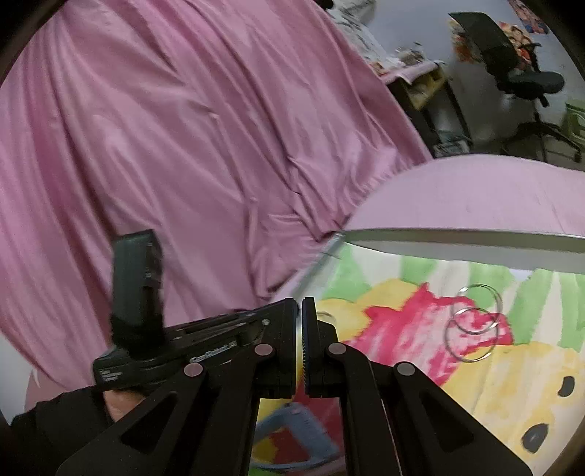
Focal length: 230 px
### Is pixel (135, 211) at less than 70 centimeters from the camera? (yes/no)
yes

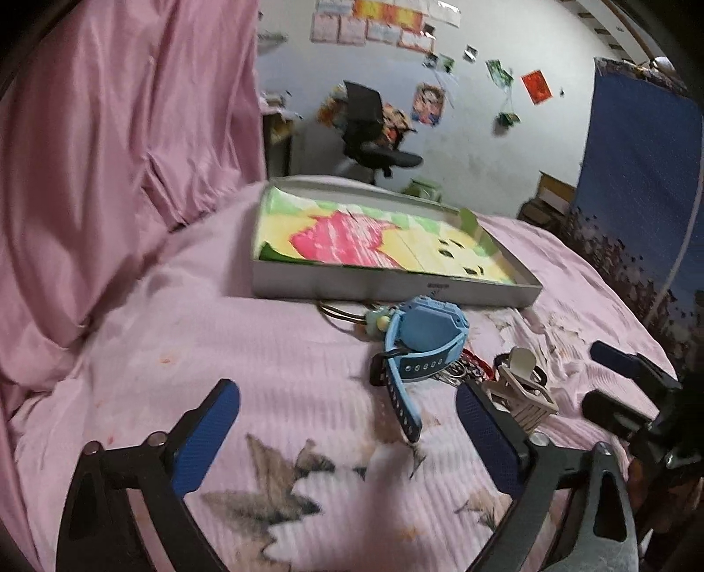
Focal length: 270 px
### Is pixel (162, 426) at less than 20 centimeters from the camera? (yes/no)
yes

